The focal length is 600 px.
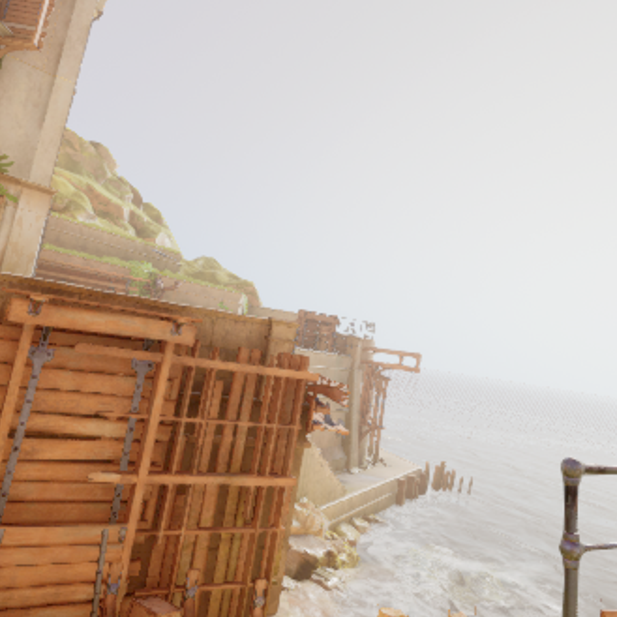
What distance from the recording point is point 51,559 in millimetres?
9422

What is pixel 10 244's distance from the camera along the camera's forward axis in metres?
20.4

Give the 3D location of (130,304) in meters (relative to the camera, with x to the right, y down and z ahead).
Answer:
(-2.86, -0.14, 10.28)

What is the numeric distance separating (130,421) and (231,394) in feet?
5.61

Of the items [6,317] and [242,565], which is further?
[242,565]

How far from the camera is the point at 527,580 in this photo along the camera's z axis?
27.0 meters

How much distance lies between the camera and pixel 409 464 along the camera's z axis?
3790cm

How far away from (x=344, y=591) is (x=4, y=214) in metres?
16.5

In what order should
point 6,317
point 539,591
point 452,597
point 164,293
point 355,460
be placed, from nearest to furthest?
1. point 6,317
2. point 452,597
3. point 539,591
4. point 164,293
5. point 355,460

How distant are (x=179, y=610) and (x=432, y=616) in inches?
540

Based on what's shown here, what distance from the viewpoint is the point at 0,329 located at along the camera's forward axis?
30.3ft

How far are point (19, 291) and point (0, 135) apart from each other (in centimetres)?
1379

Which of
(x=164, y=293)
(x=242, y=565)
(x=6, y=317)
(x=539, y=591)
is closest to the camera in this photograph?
(x=6, y=317)

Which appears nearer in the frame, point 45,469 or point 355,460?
point 45,469

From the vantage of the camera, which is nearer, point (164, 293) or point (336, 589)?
point (336, 589)

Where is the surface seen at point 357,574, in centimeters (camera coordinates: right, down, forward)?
(191, 932, 2258)

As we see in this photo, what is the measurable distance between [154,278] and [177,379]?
20.3m

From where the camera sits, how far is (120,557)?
32.3 feet

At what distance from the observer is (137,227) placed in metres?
40.5

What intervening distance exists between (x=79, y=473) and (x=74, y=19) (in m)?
17.6

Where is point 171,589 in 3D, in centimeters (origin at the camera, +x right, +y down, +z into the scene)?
(-207, 435, 1033)

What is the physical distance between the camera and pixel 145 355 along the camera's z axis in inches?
391

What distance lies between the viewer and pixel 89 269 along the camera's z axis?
2651 cm
